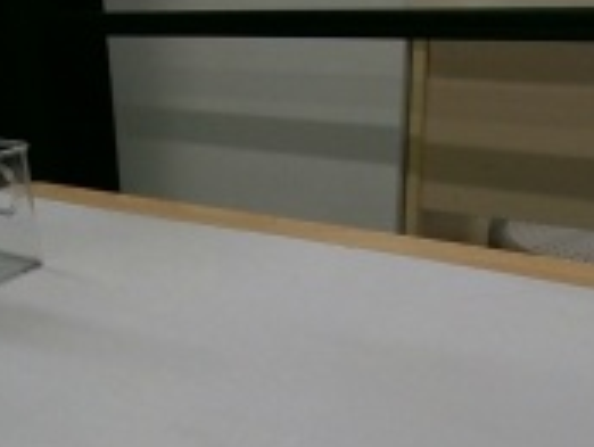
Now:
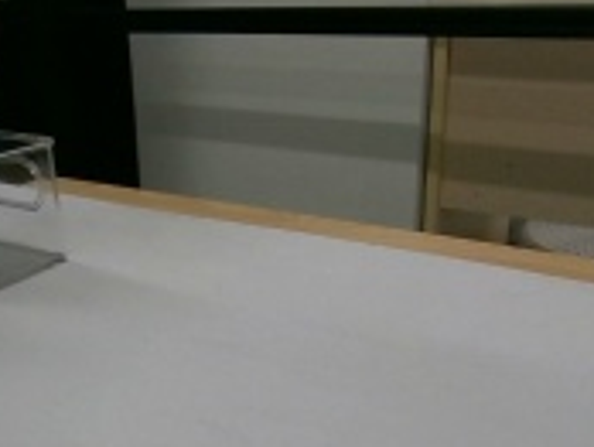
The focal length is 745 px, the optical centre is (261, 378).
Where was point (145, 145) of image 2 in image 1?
[124, 149]
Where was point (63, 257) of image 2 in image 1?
[39, 262]
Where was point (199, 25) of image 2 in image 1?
[178, 28]
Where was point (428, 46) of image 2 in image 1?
[406, 48]
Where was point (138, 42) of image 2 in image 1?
[116, 45]
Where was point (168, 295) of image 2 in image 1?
[147, 299]
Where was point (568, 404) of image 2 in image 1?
[546, 405]
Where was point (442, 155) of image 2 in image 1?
[422, 157]
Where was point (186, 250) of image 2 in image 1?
[164, 254]
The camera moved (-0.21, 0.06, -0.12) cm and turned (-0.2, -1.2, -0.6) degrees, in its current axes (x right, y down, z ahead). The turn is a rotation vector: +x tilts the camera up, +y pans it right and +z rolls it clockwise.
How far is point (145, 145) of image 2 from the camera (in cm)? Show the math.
In image 1: (124, 149)
Lens distortion: small
With the camera's turn undone = (124, 149) rotated by (0.2, 1.2, 0.6) degrees = (142, 146)
Shift in x = 142 - 145 = -3 px, too small to triangulate
Depth ≈ 184.5 cm
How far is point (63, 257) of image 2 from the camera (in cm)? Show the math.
In image 1: (39, 262)
Lens distortion: small
With the camera's turn undone = (39, 262) rotated by (0.2, 1.2, 0.6) degrees = (57, 258)
Shift in x = 57 - 63 = -6 px, too small to triangulate
Depth ≈ 46.6 cm
